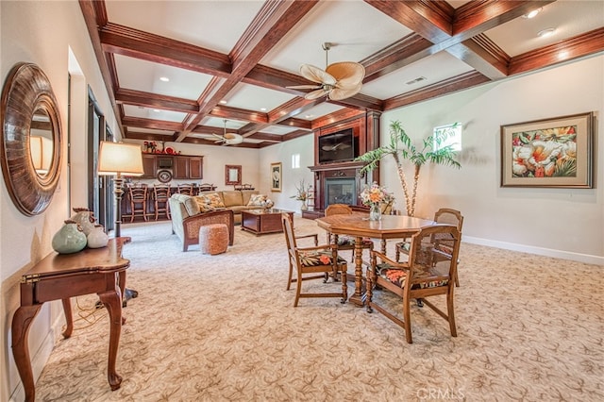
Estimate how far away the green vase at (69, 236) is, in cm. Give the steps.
Edges: (51, 241), (87, 241)
Physical span: about 23.1 cm
Span in pixels = 87 - 51 = 36 px
Focal length: about 260 px
Distance from the camera = focal length * physical span / span in pixels = 260 * 23.1 / 36 = 166.8 cm
